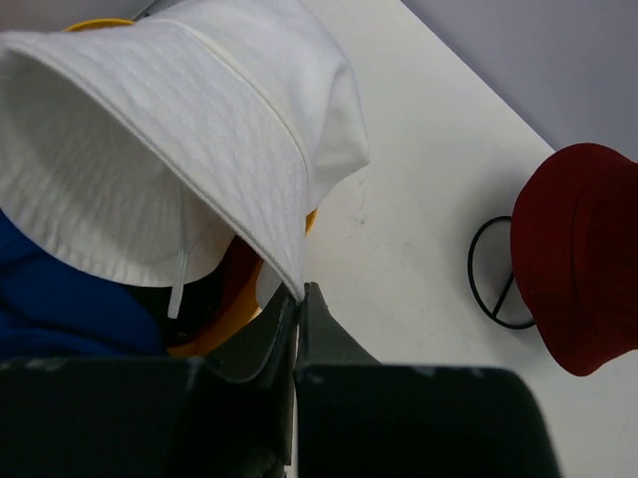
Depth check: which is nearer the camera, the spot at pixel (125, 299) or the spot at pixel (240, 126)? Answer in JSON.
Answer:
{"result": "spot at pixel (240, 126)"}
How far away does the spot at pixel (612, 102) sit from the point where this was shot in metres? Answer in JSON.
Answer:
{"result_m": 0.476}
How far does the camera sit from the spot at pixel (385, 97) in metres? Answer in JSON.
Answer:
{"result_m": 0.473}
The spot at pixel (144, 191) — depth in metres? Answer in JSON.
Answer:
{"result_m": 0.179}
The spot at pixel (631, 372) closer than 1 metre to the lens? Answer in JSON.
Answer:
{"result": true}
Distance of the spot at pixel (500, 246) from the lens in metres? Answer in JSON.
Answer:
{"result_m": 0.499}
